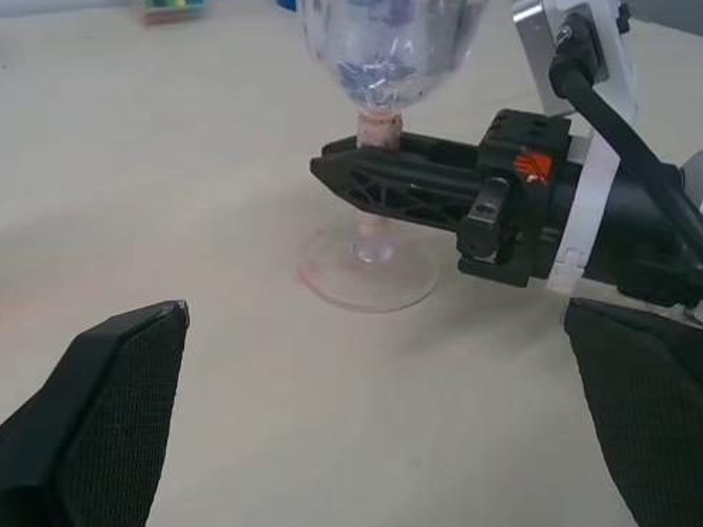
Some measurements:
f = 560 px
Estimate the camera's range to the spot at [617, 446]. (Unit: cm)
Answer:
8.7 cm
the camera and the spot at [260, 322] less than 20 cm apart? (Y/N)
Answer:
N
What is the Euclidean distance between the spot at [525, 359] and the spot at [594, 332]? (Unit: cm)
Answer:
14.5 cm
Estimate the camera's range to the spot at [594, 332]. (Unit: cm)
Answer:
9.5 cm
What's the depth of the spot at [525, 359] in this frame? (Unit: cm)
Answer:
23.4 cm
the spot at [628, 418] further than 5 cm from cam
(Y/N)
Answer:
Y
